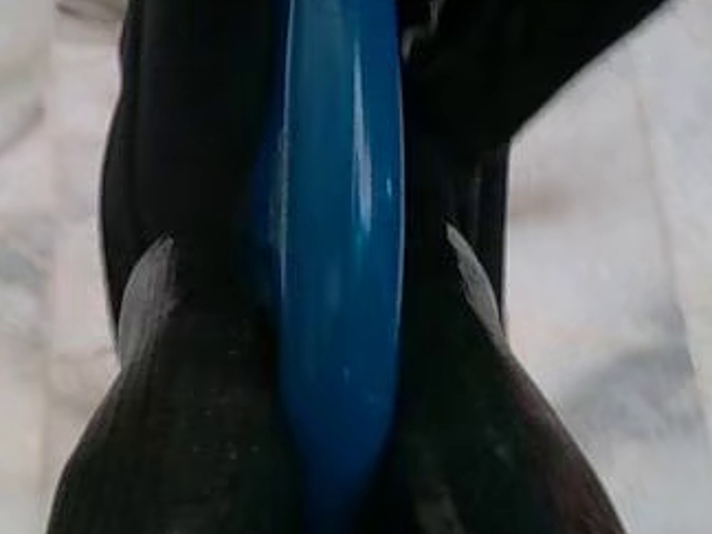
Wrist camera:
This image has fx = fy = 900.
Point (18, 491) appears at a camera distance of 30 inches.
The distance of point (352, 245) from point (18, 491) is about 31 inches.
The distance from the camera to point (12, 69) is 36 inches.
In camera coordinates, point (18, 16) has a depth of 37 inches.
